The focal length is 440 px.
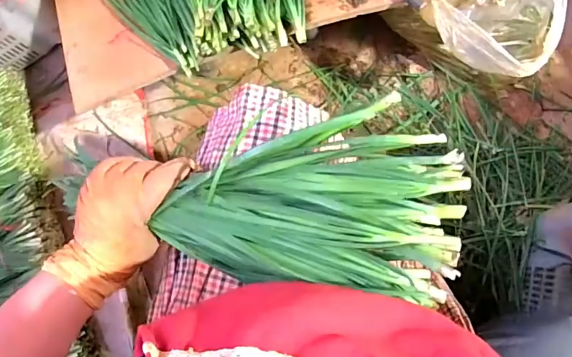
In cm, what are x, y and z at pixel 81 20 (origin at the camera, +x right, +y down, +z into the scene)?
(-29.2, -25.3, 58.8)

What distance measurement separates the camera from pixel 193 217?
1.059ft

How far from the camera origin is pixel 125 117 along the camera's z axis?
794mm

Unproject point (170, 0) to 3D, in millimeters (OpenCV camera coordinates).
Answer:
(-139, -240, 537)

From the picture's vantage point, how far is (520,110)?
79.3 centimetres

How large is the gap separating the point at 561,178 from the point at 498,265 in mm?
234

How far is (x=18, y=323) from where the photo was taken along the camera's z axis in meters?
0.273

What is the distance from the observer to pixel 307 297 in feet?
0.739

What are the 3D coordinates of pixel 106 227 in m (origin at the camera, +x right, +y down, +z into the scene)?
(-0.135, 0.035, 0.314)

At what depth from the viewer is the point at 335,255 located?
0.289 m

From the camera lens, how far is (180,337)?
0.198 metres

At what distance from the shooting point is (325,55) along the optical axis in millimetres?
824

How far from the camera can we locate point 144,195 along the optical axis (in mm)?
322
